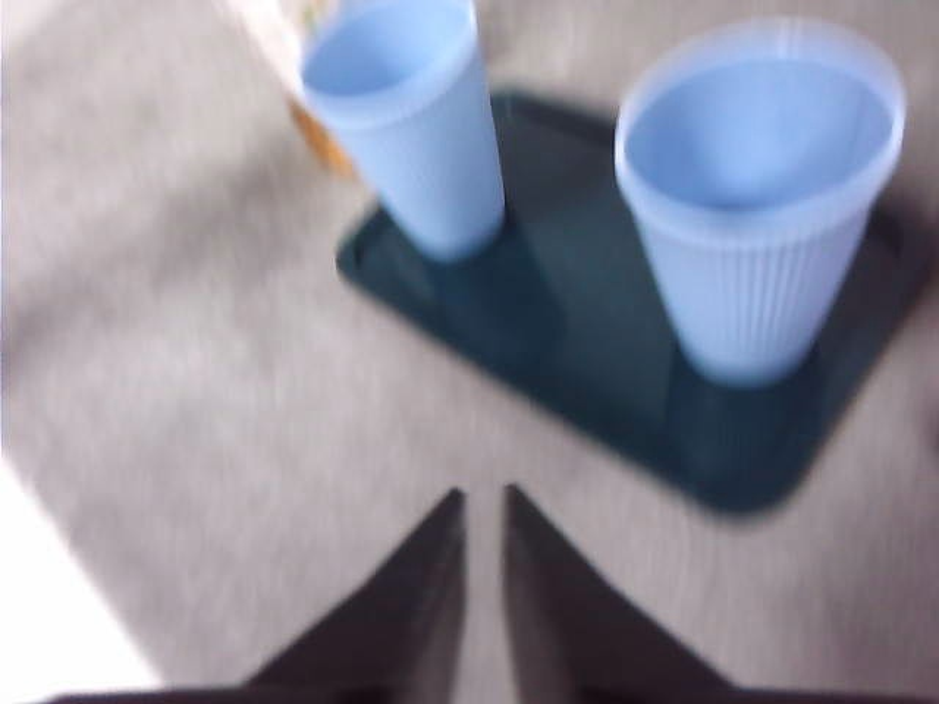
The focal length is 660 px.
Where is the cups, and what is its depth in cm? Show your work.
Pixel: (405, 126)
Endpoints: (336, 140), (492, 114)
Apparent size = √((492 − 336)² + (140 − 114)²) = 158 px
Actual size ≈ 7.2 cm
Depth = focal length × actual size ÷ apparent size = 660 × 7.2 ÷ 158 = 30.1 cm
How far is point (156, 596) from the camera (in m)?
0.313
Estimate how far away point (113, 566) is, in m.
0.328
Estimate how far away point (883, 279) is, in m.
0.284
